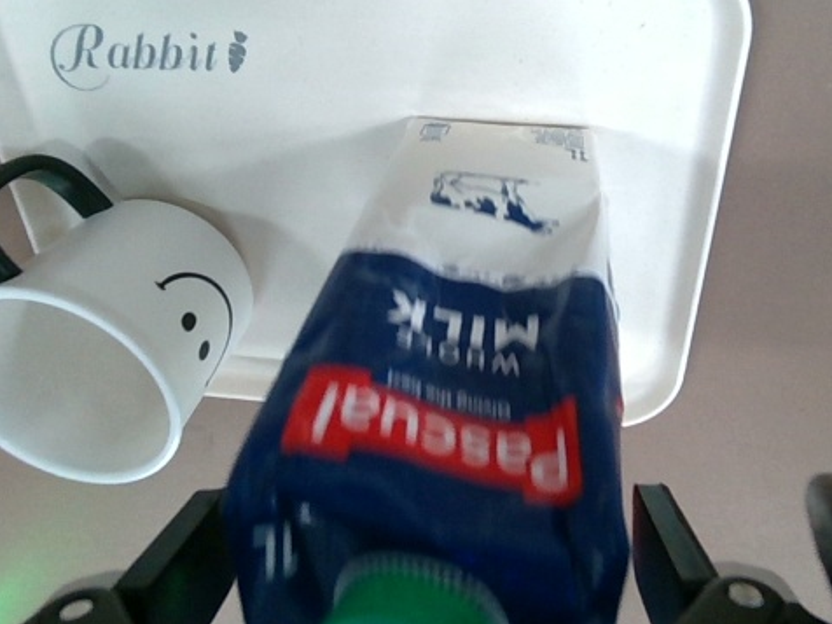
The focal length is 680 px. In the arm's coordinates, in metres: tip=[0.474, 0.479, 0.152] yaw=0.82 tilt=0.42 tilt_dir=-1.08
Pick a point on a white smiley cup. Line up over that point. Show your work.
White smiley cup: at (83, 357)
Spot straight below the gripper: (498, 218)
Error right in the image ~ -0.178 m
Error up in the image ~ -0.054 m
Image right, in the arm's axes = (cos(yaw), sin(yaw)) = (cos(0.82), sin(0.82)) = (0.682, 0.731)
Image up, in the arm's axes = (-sin(yaw), cos(yaw)) = (-0.731, 0.682)
Move = error right * image right + error up * image up = -0.178 * (0.682, 0.731) + (-0.054) * (-0.731, 0.682) = (-0.082, -0.167) m
Goal = tip + move = (0.474, 0.479) + (-0.082, -0.167) = (0.392, 0.312) m
Length of the move = sqrt((-0.082)**2 + (-0.167)**2) = 0.186 m
Lined up before the move (within 0.02 m)? 0.186 >= 0.02, so no
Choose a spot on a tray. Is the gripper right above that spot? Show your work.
Tray: at (238, 77)
Spot straight below the gripper: (498, 218)
Error right in the image ~ -0.107 m
Error up in the image ~ 0.059 m
Image right, in the arm's axes = (cos(yaw), sin(yaw)) = (cos(0.82), sin(0.82)) = (0.682, 0.731)
Image up, in the arm's axes = (-sin(yaw), cos(yaw)) = (-0.731, 0.682)
Move = error right * image right + error up * image up = -0.107 * (0.682, 0.731) + 0.059 * (-0.731, 0.682) = (-0.116, -0.038) m
Goal = tip + move = (0.474, 0.479) + (-0.116, -0.038) = (0.358, 0.441) m
Length of the move = sqrt((-0.116)**2 + (-0.038)**2) = 0.122 m
Lined up (within 0.02 m)? 0.122 >= 0.02, so no
